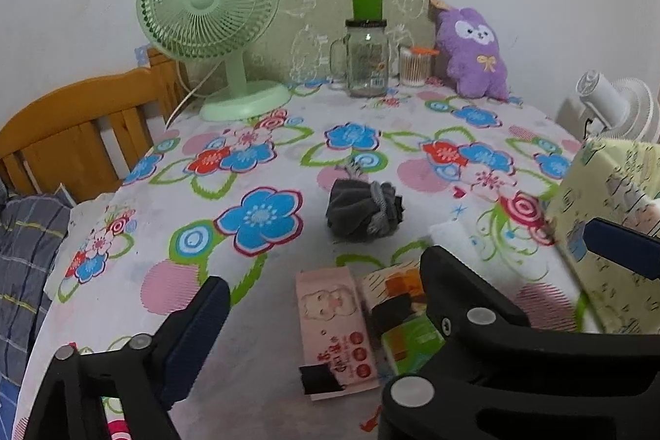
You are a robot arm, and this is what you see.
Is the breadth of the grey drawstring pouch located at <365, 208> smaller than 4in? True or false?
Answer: True
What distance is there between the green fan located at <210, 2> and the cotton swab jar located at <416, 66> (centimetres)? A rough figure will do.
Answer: Approx. 40cm
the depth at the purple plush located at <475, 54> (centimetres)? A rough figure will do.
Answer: Approx. 49cm
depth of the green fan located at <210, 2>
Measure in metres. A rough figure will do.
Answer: Approx. 0.31m
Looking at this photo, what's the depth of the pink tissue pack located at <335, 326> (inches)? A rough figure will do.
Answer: Approx. 7in
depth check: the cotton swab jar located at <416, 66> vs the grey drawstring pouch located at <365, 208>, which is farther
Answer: The cotton swab jar
